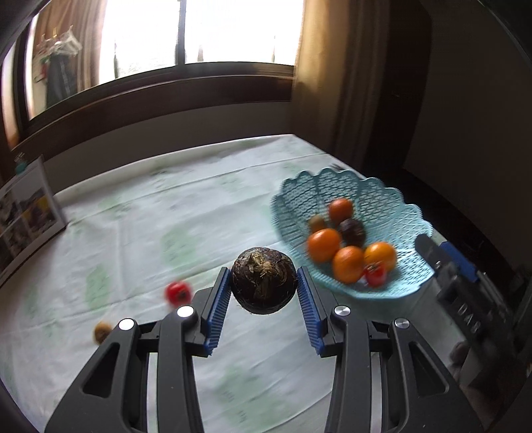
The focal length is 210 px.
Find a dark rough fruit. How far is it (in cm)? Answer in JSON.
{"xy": [263, 280], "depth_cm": 10.2}
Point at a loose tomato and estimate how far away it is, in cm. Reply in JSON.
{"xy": [178, 292], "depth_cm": 17.0}
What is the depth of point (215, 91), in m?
0.609
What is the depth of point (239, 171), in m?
0.382
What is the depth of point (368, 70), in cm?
66.3
